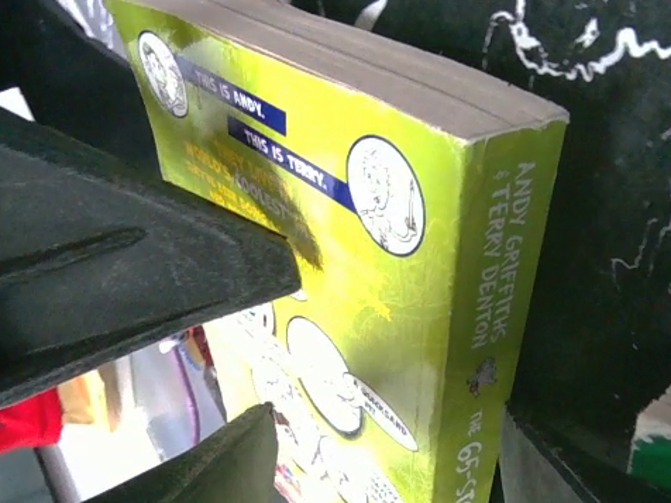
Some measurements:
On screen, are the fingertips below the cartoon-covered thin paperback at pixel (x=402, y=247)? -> yes
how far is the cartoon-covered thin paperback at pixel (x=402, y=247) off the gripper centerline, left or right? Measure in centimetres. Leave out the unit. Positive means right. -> 1.0
